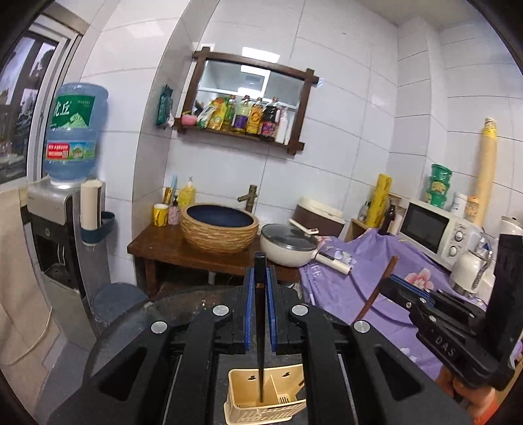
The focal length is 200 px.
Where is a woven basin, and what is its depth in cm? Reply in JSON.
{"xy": [219, 229], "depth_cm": 80.0}
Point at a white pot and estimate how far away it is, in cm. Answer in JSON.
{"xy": [287, 251], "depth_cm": 85.0}
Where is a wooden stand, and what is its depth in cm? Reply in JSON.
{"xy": [170, 252], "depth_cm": 80.6}
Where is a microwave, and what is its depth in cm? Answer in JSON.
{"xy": [431, 229], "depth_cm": 74.7}
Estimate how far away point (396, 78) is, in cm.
103.8
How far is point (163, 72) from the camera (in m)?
0.637
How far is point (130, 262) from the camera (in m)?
0.826
